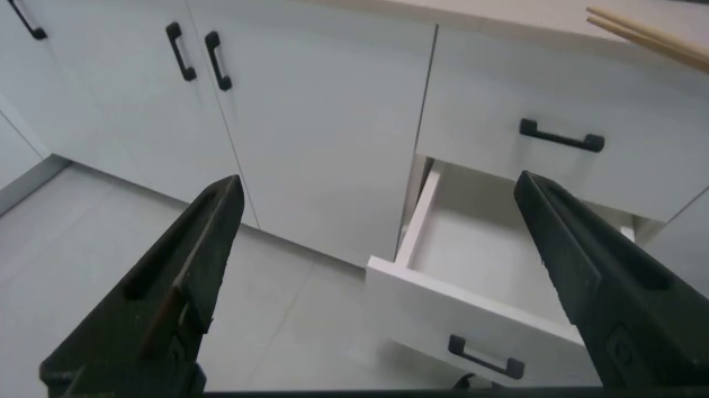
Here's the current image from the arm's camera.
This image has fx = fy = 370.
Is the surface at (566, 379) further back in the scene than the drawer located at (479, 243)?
no
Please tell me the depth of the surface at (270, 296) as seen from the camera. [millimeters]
The depth is 1026 mm.
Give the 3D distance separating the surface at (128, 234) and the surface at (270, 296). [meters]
It comes to 0.499 m.
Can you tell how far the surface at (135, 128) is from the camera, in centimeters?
Roughly 89.2 cm from the viewpoint.
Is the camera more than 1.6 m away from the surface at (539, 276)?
no
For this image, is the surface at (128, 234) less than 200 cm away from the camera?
yes
